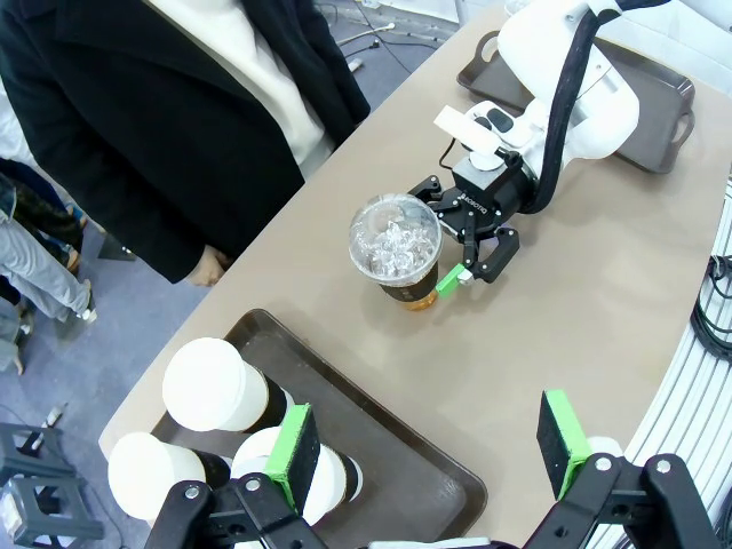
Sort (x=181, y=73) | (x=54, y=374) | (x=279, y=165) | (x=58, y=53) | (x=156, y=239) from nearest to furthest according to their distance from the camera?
(x=58, y=53)
(x=181, y=73)
(x=156, y=239)
(x=279, y=165)
(x=54, y=374)

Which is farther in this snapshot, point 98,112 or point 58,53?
point 98,112

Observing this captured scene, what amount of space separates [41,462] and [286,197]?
178.2cm

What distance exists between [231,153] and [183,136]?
8.4 centimetres

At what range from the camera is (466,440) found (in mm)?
440

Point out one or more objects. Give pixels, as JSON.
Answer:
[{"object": "clear cup", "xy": [397, 240]}]

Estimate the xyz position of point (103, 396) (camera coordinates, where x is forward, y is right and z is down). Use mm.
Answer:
(1654, -1252, 554)

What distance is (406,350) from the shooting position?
50.3 cm

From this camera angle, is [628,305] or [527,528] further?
[628,305]

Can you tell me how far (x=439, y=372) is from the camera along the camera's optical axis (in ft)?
1.578

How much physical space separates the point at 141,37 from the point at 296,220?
355 mm

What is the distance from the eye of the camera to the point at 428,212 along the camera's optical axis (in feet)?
1.280

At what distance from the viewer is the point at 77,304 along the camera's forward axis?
1822mm

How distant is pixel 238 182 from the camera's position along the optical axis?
0.623m

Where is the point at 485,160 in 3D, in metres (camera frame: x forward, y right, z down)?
(0.412, 0.126, -0.126)

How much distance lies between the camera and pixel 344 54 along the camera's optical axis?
7.578 feet

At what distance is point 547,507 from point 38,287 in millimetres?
2362

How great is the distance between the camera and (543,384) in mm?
442
